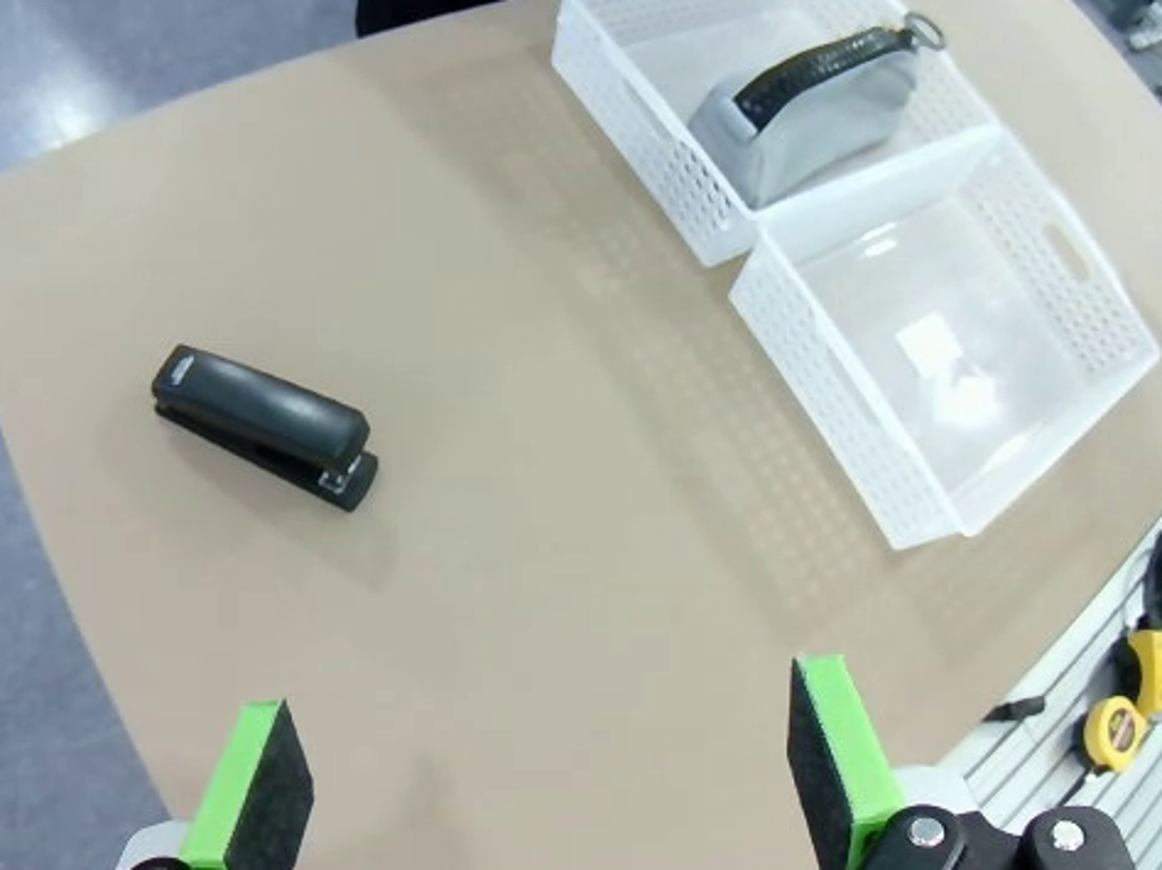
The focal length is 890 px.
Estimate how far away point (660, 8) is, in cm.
58.9
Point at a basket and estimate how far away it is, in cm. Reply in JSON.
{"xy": [945, 314], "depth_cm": 57.6}
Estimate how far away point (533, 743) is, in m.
0.428
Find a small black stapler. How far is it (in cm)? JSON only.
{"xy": [307, 437], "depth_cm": 40.4}
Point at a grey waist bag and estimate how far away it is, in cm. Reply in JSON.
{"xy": [824, 104], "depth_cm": 55.5}
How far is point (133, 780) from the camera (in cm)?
121.1
